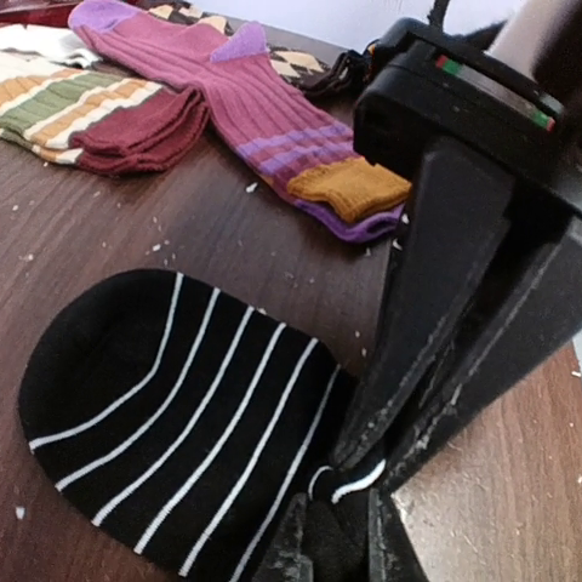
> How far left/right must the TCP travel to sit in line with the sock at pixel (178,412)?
0.045 metres to the left
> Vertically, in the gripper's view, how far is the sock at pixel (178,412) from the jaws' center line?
0.015 metres up
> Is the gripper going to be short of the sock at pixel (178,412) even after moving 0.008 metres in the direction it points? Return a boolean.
true
